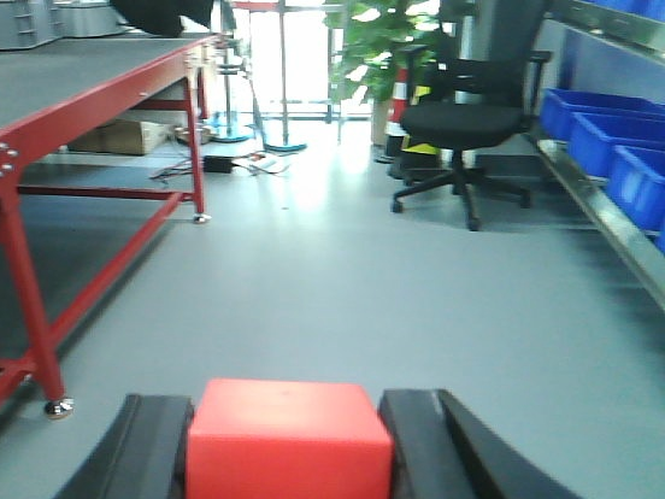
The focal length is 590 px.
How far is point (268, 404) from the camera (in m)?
0.099
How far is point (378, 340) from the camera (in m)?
1.919
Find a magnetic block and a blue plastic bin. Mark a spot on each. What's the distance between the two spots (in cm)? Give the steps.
Magnetic block: at (288, 458), depth ≈ 9.1 cm
Blue plastic bin: at (596, 133), depth ≈ 214.2 cm
Difference in the image plane ≈ 124.4 cm
Depth difference = 214.2 - 9.1 = 205.1 cm
Distance = √(difference in the image plane² + depth difference²) = √(124.4² + 205.1²) = 239.9 cm
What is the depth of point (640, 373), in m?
1.746
